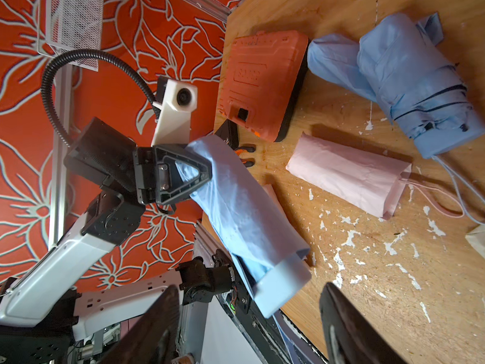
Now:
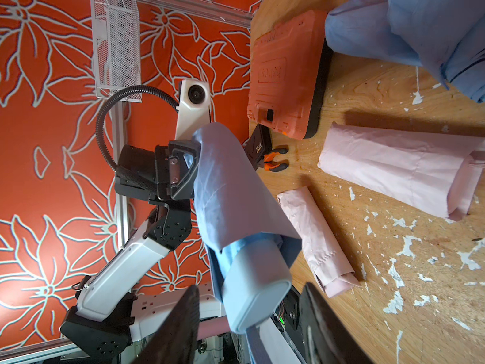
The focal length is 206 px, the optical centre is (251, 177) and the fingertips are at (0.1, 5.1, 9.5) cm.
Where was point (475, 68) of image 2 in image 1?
[410, 114]
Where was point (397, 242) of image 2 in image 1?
[342, 235]
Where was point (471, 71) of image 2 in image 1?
[408, 116]
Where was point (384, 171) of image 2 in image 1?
[342, 179]
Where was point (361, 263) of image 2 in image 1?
[312, 252]
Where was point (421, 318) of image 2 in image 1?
[354, 292]
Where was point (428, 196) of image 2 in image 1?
[371, 201]
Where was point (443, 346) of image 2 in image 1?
[367, 311]
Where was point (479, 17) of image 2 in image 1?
[417, 80]
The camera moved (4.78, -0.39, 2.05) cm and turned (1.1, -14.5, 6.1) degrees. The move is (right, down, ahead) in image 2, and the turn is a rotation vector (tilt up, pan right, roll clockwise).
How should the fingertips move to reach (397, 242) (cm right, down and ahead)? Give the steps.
Same point in image 1: (342, 235)
Lens distortion: small
Corrected for the turn = (342, 235) rotated by (-1.1, 14.5, -6.1) degrees = (422, 235)
Parallax in x = 422 - 397 = 25 px
Pixels from centre = 422 - 251 = 171 px
Depth = (focal length * move right - pixels from centre * move ahead) / parallax = (206 * 4.78 - 171 * 2.05) / 25 = (984.68 - 350.55) / 25 = 634.13 / 25 = 25.4 cm
Right of the camera ~ 18.0 cm
Down from the camera ~ 7.5 cm
From the fingertips = (right, down, depth) - fingertips = (18.0, 7.5, 25.4) - (0.1, 5.1, 9.5) = (17.9, 2.4, 15.9) cm
Would the fingertips close on that exact spot? no
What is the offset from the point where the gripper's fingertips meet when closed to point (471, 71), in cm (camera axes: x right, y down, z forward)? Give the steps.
Same point in image 1: (408, 116)
Lens distortion: small
Corrected for the turn = (408, 116) rotated by (-1.1, 14.5, -6.1) degrees = (500, 80)
Parallax in x = 500 - 471 = 29 px
Pixels from centre = 500 - 251 = 249 px
Depth = (focal length * move right - pixels from centre * move ahead) / parallax = (206 * 4.78 - 249 * 2.05) / 29 = (984.68 - 510.45) / 29 = 474.23 / 29 = 16.4 cm
Right of the camera ~ 17.6 cm
Down from the camera ~ -7.8 cm
From the fingertips = (right, down, depth) - fingertips = (17.6, -7.8, 16.4) - (0.1, 5.1, 9.5) = (17.5, -12.9, 6.9) cm
Would the fingertips close on that exact spot? no
